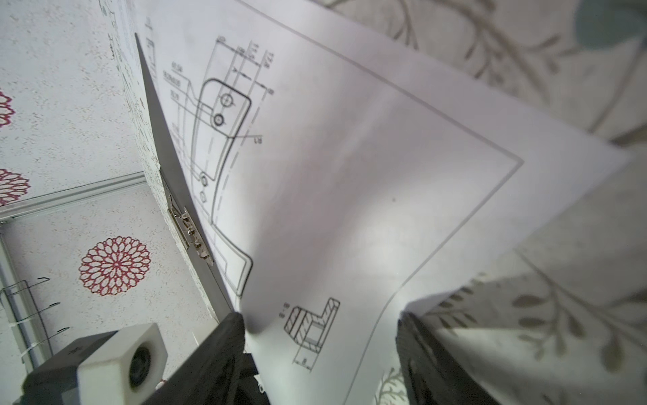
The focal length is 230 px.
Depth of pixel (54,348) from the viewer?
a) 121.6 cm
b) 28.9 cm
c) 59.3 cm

c) 59.3 cm

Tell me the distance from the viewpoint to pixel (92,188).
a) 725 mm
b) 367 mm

a) 725 mm

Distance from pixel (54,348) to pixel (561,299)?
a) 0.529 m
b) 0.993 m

b) 0.993 m

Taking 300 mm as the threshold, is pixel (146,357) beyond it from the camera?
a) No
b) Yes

a) No

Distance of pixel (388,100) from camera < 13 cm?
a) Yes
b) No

a) Yes

